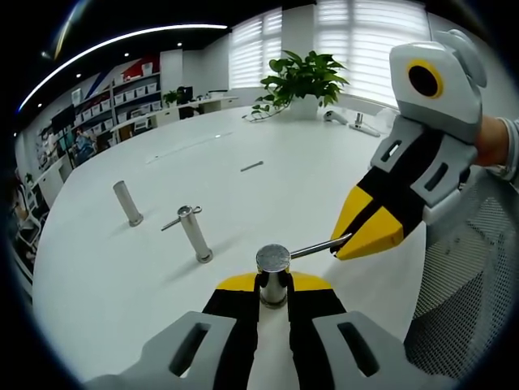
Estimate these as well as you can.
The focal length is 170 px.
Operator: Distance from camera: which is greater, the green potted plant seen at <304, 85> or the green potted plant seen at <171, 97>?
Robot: The green potted plant seen at <171, 97>.
